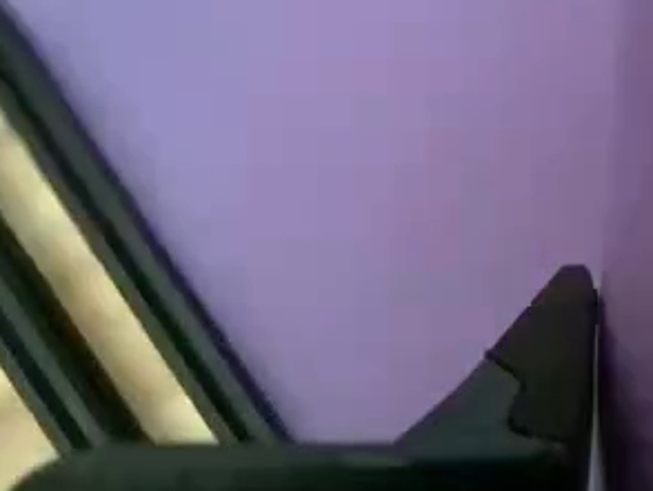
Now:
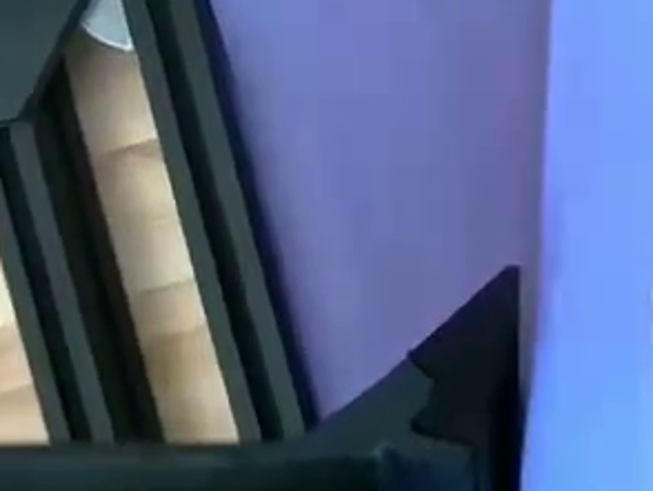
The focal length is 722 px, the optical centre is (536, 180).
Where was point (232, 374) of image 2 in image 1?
[106, 264]
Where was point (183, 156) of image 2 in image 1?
[23, 124]
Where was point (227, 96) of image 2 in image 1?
[43, 75]
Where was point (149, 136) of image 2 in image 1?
[0, 127]
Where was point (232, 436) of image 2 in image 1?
[127, 318]
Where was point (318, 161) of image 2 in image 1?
[122, 97]
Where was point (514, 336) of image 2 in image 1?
on the gripper
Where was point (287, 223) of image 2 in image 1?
[114, 148]
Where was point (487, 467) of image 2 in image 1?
on the gripper
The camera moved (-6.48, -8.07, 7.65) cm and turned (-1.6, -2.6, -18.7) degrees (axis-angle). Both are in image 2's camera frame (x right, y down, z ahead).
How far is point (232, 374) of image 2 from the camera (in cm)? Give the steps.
Same point in image 1: (106, 264)
Lens distortion: small
Corrected for the turn = (106, 264) rotated by (1.6, 2.6, 18.7) degrees = (148, 109)
Shift in y = 109 - 374 = -265 px
Pixels from centre = 109 - 180 = -71 px
Depth = (focal length × move down - pixels from centre × move ahead) / shift = (722 × (-8.07) - (-71) × 7.65) / (-265) = (-5826.54 - (-543.15)) / (-265) = -5283.39 / (-265) = 19.9 cm
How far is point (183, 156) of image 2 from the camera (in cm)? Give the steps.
Same point in image 1: (23, 124)
Lens distortion: too large to triangulate
Estimated depth ≈ 19.8 cm
